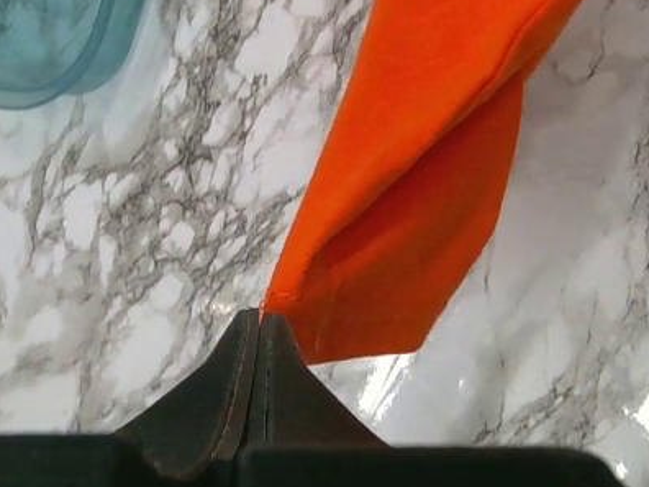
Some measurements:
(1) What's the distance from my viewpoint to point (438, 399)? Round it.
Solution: 0.42 m
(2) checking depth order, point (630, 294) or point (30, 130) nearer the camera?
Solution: point (630, 294)
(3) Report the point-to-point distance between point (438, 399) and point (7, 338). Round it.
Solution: 0.37 m
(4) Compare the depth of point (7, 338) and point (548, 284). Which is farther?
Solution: point (7, 338)
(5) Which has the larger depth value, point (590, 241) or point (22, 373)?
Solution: point (22, 373)
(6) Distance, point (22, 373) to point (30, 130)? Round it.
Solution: 0.21 m
